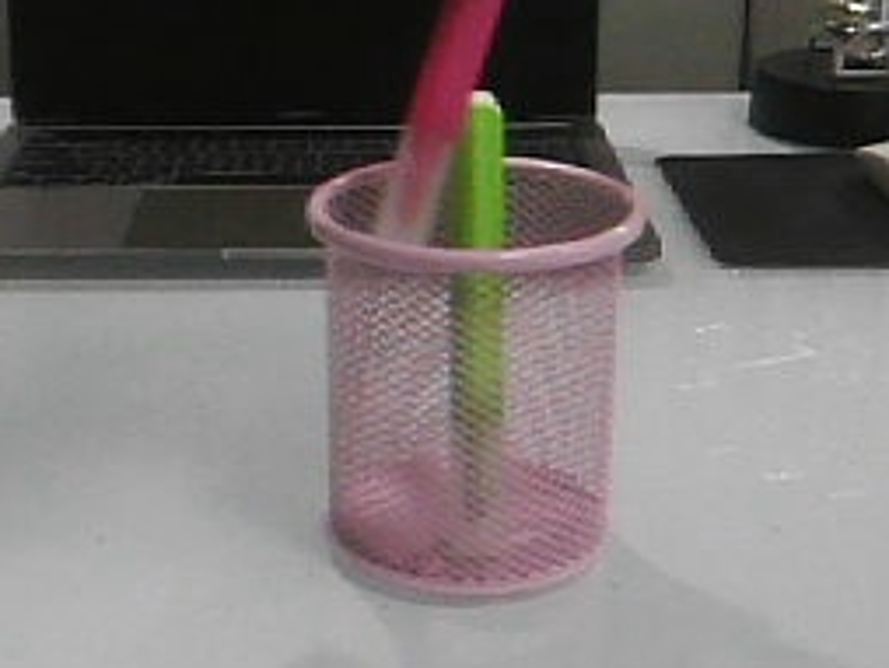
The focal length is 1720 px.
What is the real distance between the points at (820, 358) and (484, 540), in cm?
22.3
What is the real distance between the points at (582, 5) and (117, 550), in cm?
48.4
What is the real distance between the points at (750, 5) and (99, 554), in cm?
79.1
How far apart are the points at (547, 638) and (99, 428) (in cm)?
19.0
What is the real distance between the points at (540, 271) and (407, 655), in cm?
10.5
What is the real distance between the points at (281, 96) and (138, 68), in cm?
7.4
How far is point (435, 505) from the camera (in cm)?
45.0
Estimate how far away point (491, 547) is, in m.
0.45
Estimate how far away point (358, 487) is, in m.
0.47
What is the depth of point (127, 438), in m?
0.56
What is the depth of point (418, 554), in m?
0.46
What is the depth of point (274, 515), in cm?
51.6
